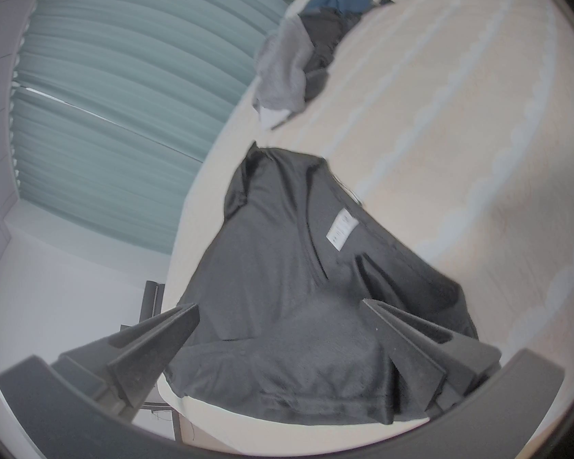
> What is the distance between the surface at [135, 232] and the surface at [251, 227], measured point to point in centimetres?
248.6
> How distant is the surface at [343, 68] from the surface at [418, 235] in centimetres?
28.8
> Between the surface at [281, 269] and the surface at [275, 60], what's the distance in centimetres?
31.2
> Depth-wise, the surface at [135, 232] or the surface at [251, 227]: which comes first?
surface at [251, 227]
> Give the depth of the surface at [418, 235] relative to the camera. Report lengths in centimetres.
10.8
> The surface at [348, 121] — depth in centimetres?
18.4
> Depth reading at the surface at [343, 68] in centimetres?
21.7
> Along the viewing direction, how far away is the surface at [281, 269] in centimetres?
20.0
